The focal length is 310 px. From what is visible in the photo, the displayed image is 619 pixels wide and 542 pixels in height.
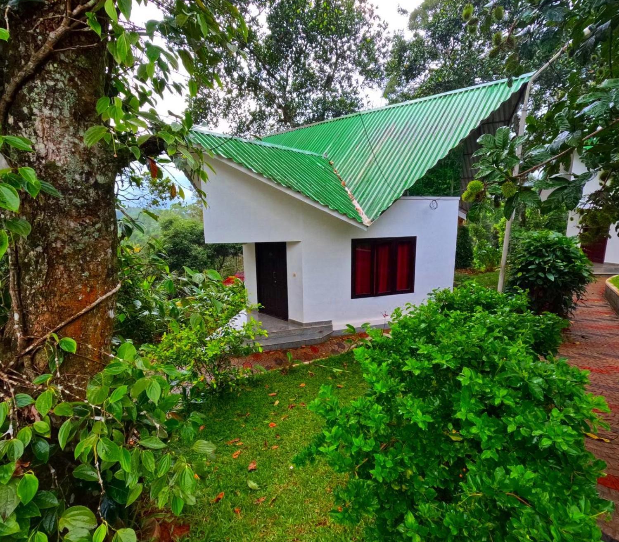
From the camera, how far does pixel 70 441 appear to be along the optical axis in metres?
1.49

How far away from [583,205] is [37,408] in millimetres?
3817

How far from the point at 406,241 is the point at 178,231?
38.6 ft

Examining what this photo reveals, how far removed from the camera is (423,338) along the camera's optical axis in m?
2.37

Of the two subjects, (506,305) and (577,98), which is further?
(506,305)

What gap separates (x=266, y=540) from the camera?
248 centimetres

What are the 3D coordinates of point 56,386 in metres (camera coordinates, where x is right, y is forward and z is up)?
(-1.03, 1.28, -0.47)

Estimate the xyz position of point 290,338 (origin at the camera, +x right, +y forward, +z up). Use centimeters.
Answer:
(-43, 727, -159)

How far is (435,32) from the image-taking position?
1430 centimetres

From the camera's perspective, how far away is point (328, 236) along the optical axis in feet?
25.1

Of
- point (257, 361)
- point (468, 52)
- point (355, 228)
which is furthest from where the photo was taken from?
point (468, 52)

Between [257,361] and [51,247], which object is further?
[257,361]

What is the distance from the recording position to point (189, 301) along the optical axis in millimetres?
2272

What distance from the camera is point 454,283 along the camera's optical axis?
1196cm

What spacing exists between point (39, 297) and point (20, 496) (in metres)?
0.85

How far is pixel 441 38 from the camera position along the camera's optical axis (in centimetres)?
1445

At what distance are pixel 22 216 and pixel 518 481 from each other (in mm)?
2515

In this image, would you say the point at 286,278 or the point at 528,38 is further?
the point at 286,278

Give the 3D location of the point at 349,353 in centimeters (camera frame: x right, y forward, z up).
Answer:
(90, 675, -183)

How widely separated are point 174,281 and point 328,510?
2.37 meters

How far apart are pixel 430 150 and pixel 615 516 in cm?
699

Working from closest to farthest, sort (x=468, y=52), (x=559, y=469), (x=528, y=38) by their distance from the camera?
(x=559, y=469), (x=528, y=38), (x=468, y=52)

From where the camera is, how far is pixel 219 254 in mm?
17775
